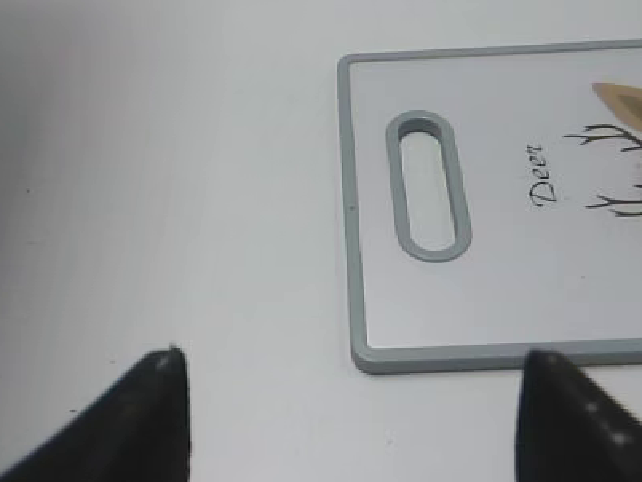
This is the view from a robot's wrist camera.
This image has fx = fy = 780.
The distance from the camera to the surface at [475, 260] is 41.1 centimeters.
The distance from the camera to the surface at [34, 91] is 50.9 centimeters.
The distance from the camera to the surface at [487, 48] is 50.9 centimeters.
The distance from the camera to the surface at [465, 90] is 48.8 centimeters.
